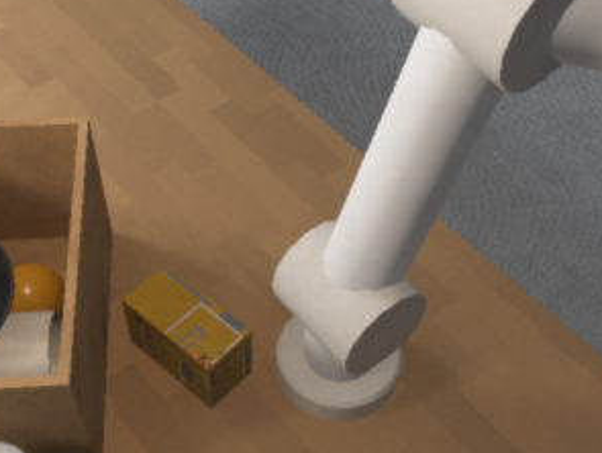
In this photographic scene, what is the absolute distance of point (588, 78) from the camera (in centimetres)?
227.0

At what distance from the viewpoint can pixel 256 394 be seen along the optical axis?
800 millimetres

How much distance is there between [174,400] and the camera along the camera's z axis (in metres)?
0.791

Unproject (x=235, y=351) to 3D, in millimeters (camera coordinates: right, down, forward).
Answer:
(-61, 119, 756)

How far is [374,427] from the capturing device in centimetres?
78.4

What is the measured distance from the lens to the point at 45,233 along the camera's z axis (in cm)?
90.8

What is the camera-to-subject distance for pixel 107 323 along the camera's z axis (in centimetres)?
83.6

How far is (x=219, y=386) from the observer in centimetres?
77.0

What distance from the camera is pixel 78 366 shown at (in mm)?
653

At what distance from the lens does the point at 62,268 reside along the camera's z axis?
88.8 centimetres
